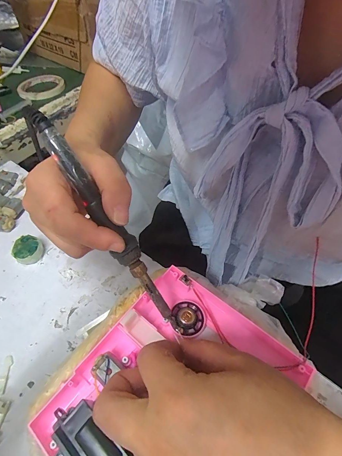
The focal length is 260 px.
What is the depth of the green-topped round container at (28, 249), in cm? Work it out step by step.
Endpoints: (11, 250), (45, 250)
True size ≈ 4.0 cm
Apparent size = 45 - 11 = 34 px
Distance = focal length × true size / apparent size = 260 × 4.0 / 34 = 30.6 cm
